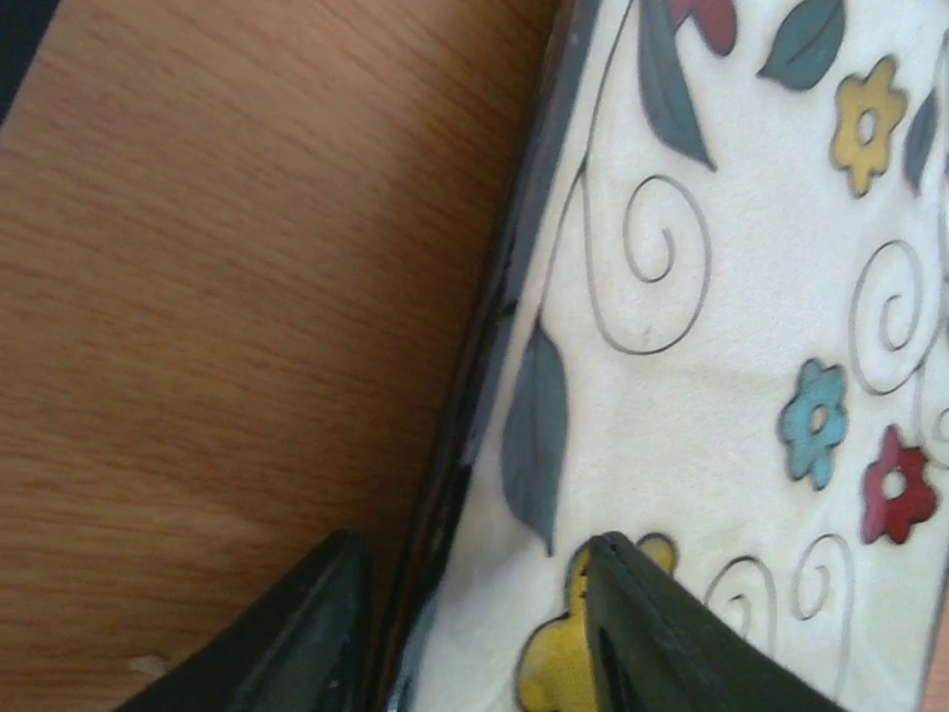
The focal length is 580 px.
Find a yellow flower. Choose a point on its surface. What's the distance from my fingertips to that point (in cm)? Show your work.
Where the fingertips would meet: pixel (477, 570), depth ≈ 9.5 cm
Yellow flower: pixel (871, 107), depth ≈ 15.2 cm
Ahead = object depth - fingertip depth = 15.2 - 9.5 = 5.7 cm
Right of the fingertips ≈ 10.5 cm
Down from the fingertips ≈ -10.1 cm
Straight-line distance = sqrt(ahead^2 + right^2 + down^2) = sqrt(5.7^2 + 10.5^2 + (-10.1)^2) = 15.6 cm
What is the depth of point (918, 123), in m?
0.165
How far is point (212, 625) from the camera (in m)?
0.086
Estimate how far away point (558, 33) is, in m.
0.084
